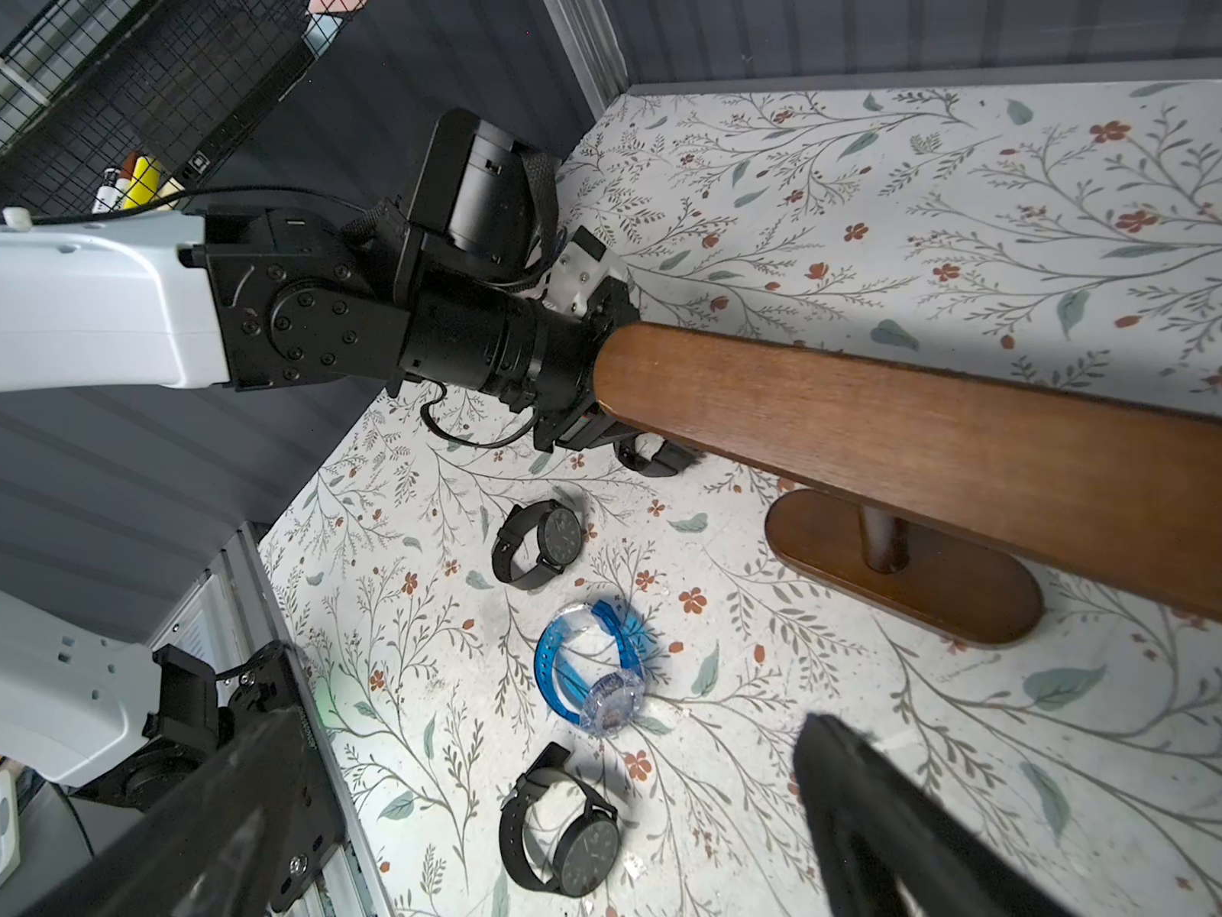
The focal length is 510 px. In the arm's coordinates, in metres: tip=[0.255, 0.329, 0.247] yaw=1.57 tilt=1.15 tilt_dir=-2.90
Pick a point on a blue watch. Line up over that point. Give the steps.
Blue watch: pixel (593, 659)
Where the gripper would land: (772, 813)
Gap right in the picture ≈ -0.097 m
Gap up in the picture ≈ 0.083 m
Picture right, in the arm's axes = (cos(yaw), sin(yaw)) = (cos(1.57), sin(1.57)) = (0.001, 1.000)
Picture up, in the arm's axes = (-sin(yaw), cos(yaw)) = (-1.000, 0.001)
Move = gap right × picture right + gap up × picture up = -0.097 × (0.001, 1.000) + 0.083 × (-1.000, 0.001) = (-0.083, -0.097) m
Target = tip + move = (0.255, 0.329) + (-0.083, -0.097) = (0.172, 0.232) m
Length of the move = √((-0.083)² + (-0.097)²) = 0.128 m
Lined up before moving (within 0.02 m)? 0.128 ≥ 0.02, so no
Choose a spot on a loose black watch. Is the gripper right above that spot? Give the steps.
Loose black watch: pixel (541, 544)
Where the gripper would land: (772, 813)
Gap right in the picture ≈ -0.118 m
Gap up in the picture ≈ 0.151 m
Picture right, in the arm's axes = (cos(yaw), sin(yaw)) = (cos(1.57), sin(1.57)) = (0.001, 1.000)
Picture up, in the arm's axes = (-sin(yaw), cos(yaw)) = (-1.000, 0.001)
Move = gap right × picture right + gap up × picture up = -0.118 × (0.001, 1.000) + 0.151 × (-1.000, 0.001) = (-0.151, -0.118) m
Target = tip + move = (0.255, 0.329) + (-0.151, -0.118) = (0.104, 0.211) m
Length of the move = √((-0.151)² + (-0.118)²) = 0.192 m
Lined up (within 0.02 m)? 0.192 ≥ 0.02, so no
